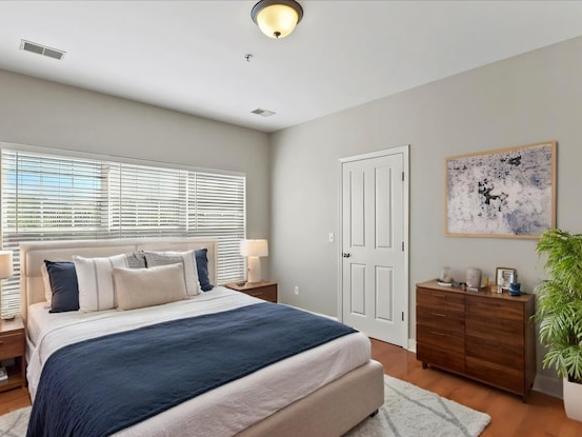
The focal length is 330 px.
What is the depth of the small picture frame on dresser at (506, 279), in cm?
279.9
